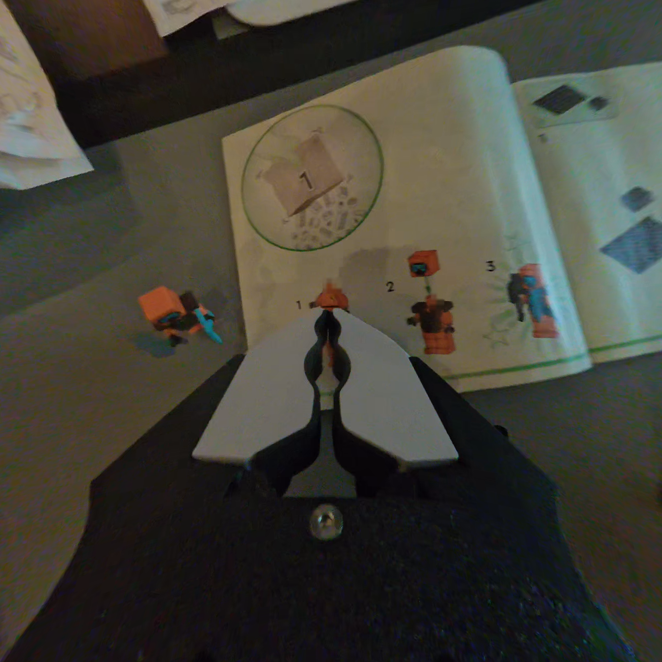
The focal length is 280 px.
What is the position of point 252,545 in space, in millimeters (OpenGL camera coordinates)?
(-13, -36, -46)

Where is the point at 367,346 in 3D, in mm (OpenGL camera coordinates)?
(13, -6, -100)

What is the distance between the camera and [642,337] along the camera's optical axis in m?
0.158

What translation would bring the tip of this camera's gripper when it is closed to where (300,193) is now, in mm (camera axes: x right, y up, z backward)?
(-16, 70, -16)

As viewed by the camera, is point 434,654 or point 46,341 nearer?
point 434,654

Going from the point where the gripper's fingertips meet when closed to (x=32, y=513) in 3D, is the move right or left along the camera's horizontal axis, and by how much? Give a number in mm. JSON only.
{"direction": "left", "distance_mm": 163}

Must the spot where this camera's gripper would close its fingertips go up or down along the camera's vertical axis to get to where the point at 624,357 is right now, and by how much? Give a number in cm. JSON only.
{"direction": "down", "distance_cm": 2.4}

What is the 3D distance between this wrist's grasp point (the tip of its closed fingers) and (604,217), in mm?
177

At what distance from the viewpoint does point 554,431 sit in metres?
0.157

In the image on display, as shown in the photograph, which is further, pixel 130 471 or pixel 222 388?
pixel 222 388

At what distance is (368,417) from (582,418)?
0.159 m

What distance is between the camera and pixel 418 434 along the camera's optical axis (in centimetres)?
6.9

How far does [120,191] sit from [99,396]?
4.96 inches

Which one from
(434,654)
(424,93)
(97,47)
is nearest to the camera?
(434,654)

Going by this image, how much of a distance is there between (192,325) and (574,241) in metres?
0.224

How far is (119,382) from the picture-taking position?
16.1cm

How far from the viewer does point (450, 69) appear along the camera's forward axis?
14.5 cm

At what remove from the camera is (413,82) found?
0.148m

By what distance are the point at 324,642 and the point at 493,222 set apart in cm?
16.3

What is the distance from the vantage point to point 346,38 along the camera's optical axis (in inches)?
7.32

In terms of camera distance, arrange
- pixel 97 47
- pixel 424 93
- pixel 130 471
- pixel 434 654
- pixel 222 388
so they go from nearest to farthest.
pixel 434 654 < pixel 130 471 < pixel 222 388 < pixel 424 93 < pixel 97 47

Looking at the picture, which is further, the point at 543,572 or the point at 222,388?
the point at 222,388

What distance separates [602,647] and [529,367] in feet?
0.372

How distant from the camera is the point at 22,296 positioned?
16.6 cm

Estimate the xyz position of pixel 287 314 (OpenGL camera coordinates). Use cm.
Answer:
(-2.5, 0.9, -15.9)

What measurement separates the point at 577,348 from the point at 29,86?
318mm

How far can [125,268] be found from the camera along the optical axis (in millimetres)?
168
